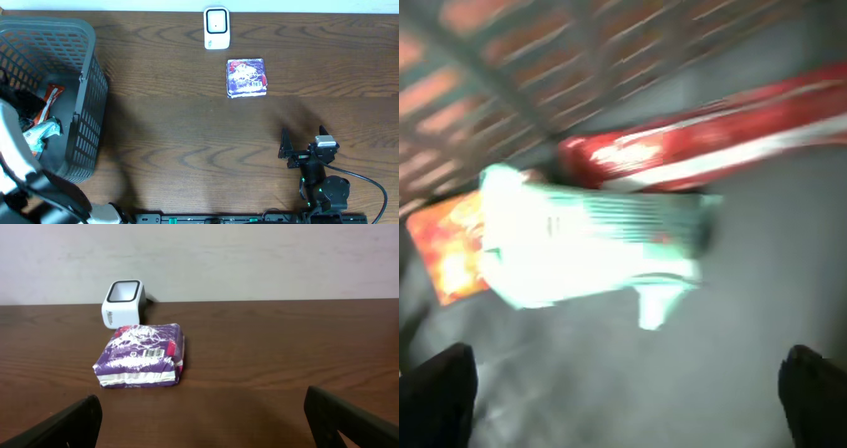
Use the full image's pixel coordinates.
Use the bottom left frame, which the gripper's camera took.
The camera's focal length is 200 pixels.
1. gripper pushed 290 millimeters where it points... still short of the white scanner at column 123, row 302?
yep
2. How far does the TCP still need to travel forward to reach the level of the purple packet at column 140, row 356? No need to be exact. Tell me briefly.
About 192 millimeters, forward only.
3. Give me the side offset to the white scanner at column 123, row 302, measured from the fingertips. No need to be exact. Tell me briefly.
About 176 millimeters left, I think.
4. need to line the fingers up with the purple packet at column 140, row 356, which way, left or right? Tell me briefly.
Going by the photo, left.
